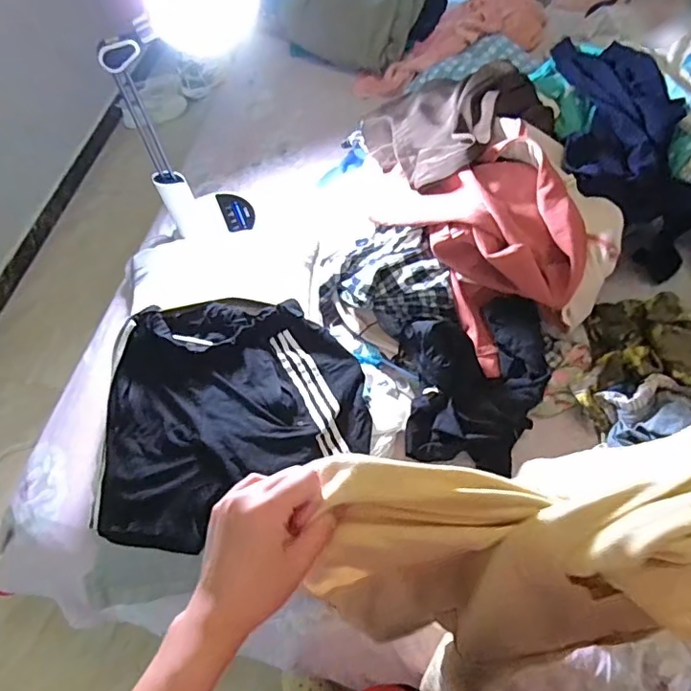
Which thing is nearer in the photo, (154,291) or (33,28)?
(154,291)

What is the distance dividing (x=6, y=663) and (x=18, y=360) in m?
0.775

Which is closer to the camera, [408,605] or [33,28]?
[408,605]

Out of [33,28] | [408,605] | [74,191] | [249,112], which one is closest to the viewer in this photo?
[408,605]

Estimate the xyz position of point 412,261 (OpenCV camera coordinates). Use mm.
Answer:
(120, -152, 984)

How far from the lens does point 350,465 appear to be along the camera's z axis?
0.382 m

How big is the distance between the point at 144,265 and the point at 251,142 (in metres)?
0.481

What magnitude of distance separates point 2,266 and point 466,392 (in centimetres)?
151.1

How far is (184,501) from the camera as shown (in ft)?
2.744

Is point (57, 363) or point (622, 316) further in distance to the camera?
point (57, 363)

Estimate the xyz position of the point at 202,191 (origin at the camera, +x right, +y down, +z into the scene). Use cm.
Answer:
(-34.5, -37.1, 131.3)

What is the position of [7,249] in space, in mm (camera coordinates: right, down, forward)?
(-1045, -297, 1680)

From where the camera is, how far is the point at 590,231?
2.914 ft

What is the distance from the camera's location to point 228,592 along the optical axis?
35.0 cm

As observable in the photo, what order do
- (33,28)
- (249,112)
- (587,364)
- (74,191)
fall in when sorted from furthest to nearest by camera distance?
(74,191) > (33,28) > (249,112) > (587,364)

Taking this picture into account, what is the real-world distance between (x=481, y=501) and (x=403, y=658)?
656 mm

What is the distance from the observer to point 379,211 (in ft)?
3.483

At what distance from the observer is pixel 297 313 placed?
0.975 m

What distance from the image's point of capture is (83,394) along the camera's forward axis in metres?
1.066

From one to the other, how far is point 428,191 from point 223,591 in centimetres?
79.1

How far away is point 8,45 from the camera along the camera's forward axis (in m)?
1.570

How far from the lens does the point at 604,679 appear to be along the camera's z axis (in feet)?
2.683

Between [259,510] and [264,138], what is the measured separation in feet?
4.036
